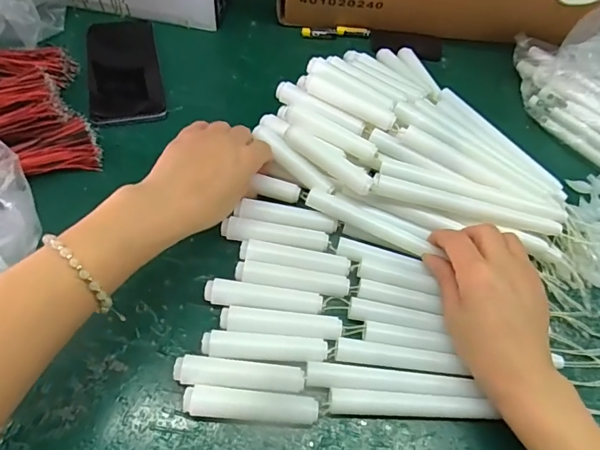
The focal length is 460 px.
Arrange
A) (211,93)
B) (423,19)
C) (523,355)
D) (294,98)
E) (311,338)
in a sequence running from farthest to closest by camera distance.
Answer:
1. (423,19)
2. (211,93)
3. (294,98)
4. (311,338)
5. (523,355)

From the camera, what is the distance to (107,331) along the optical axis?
0.338m

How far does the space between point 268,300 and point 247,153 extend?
4.46 inches

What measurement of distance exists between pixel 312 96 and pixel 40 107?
0.812 ft

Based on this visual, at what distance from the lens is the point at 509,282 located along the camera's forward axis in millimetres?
310

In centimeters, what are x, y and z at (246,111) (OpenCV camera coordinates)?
(-5.6, -12.0, 48.1)

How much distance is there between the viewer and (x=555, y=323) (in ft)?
1.213

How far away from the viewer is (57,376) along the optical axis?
32.0 centimetres

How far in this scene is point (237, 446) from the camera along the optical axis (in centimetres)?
30.5

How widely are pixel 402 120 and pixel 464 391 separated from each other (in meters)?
0.228

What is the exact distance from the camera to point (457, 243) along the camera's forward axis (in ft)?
1.127

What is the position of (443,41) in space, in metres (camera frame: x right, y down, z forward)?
(0.174, -0.224, 0.558)

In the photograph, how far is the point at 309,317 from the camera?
0.339m

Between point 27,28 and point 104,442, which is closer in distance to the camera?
point 104,442

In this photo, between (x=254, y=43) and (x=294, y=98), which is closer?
(x=294, y=98)

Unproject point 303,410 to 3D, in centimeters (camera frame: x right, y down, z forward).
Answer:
(0.2, 12.4, 30.5)

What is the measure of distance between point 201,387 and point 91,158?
0.234 metres

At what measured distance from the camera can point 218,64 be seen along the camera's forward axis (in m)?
0.507

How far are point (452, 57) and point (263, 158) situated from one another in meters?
0.313

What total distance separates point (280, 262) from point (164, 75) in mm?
259

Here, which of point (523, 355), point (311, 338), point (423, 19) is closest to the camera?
point (523, 355)

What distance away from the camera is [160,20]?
0.530 metres

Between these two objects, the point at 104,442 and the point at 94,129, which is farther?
the point at 94,129
